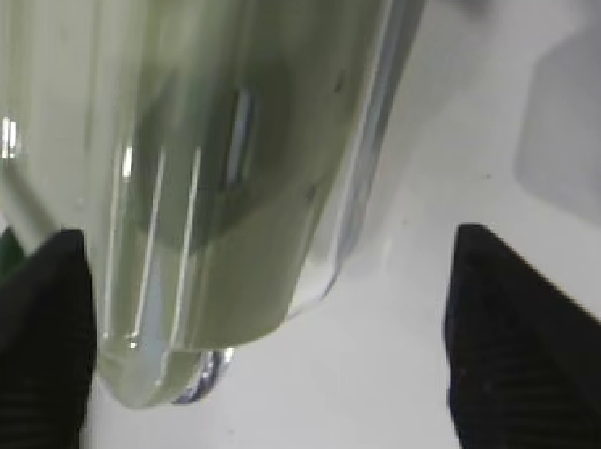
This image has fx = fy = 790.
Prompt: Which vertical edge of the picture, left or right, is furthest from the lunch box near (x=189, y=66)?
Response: right

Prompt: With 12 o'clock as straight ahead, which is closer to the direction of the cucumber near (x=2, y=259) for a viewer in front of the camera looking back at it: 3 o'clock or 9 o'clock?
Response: 3 o'clock

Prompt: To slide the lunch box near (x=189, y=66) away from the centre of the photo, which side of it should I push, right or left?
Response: right

